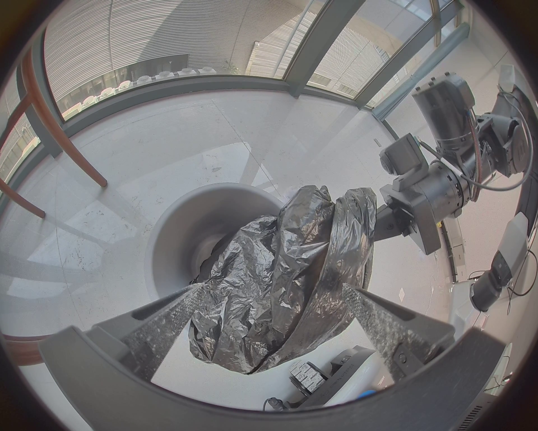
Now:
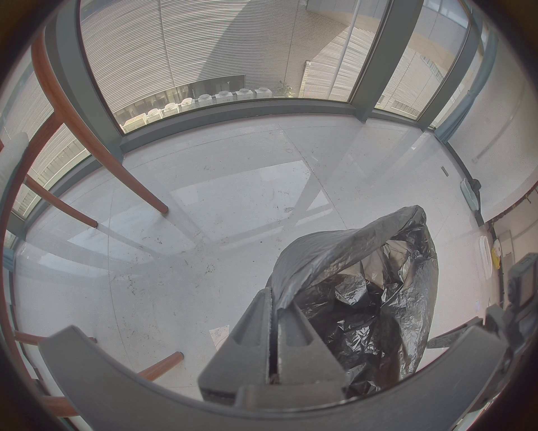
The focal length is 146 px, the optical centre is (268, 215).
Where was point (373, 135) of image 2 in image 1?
[304, 109]
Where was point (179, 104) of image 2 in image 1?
[116, 89]
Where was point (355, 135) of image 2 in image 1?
[285, 109]
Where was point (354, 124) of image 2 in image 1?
[288, 99]
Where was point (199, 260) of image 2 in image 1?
[138, 223]
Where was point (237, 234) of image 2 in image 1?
[171, 195]
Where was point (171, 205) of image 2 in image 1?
[109, 179]
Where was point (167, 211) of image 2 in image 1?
[107, 185]
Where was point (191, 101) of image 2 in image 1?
[129, 84]
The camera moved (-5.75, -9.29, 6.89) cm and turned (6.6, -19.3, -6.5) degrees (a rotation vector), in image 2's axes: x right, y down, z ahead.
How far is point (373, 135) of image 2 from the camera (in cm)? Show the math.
In image 1: (304, 109)
Lens distortion: too large to triangulate
Depth ≈ 78.0 cm
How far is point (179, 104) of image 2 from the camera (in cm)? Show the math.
In image 1: (116, 89)
Lens distortion: too large to triangulate
Depth ≈ 51.1 cm
